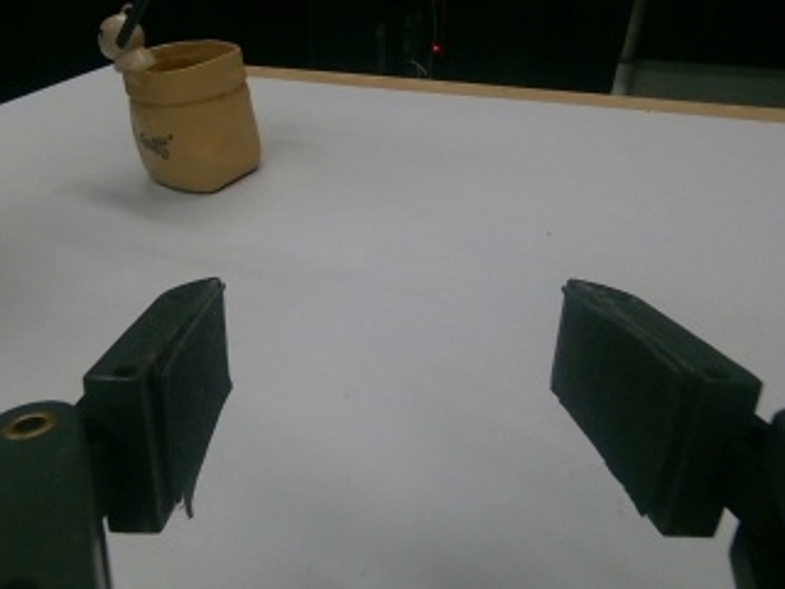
(1) How far back from the lens is the tan holder at 190,114? No need to be exact.
Solution: Along the camera's viewing axis, the tan holder at 190,114 is 31 cm out.
(2) Measure the width of the tan holder at 190,114 from the image. No need to be exact.
Solution: The real-world width of the tan holder at 190,114 is close to 7 cm.
